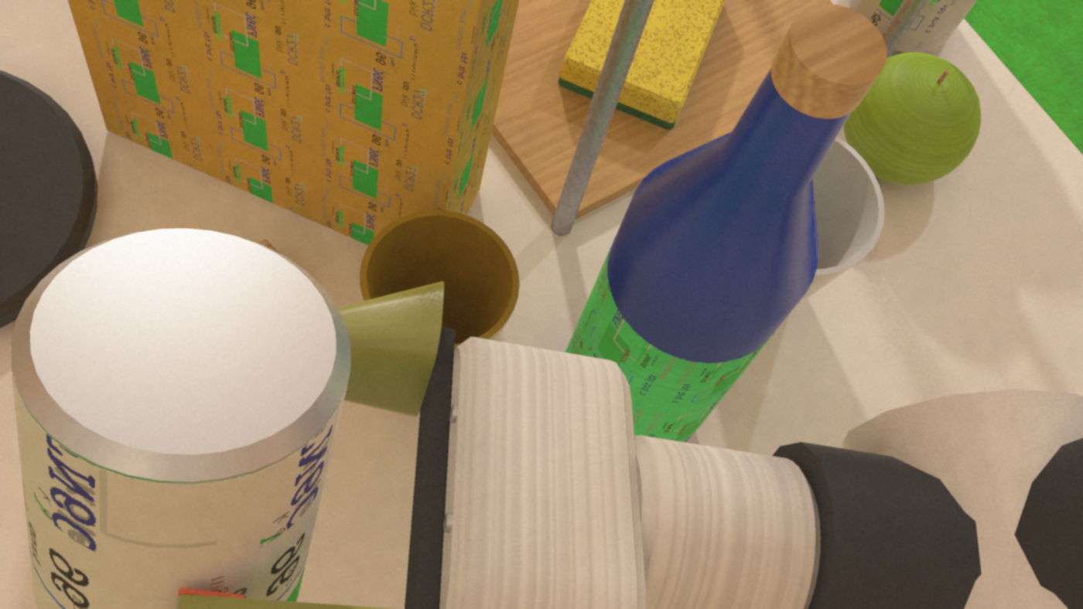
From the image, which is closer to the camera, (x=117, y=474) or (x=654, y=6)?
(x=117, y=474)

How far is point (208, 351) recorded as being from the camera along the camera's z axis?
261 mm

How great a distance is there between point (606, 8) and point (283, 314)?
0.459m

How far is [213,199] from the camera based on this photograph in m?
0.628

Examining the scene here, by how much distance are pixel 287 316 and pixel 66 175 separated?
0.383m

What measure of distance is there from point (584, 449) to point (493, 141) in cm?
39.0

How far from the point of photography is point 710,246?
0.411m

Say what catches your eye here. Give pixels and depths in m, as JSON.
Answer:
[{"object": "bottle", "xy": [727, 233], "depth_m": 0.405}]

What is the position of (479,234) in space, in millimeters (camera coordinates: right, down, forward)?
(-29, -32, 534)

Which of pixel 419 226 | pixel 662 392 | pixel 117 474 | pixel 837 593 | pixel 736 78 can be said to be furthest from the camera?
pixel 736 78

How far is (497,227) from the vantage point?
64.8 centimetres

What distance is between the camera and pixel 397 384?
338 millimetres

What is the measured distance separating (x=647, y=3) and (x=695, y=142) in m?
0.211

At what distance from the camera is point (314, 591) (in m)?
0.545

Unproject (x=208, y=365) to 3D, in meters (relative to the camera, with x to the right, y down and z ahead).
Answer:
(-0.074, 0.014, 0.258)

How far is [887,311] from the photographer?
66.4 cm

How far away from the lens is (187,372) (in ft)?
0.838

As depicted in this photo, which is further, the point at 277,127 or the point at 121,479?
the point at 277,127
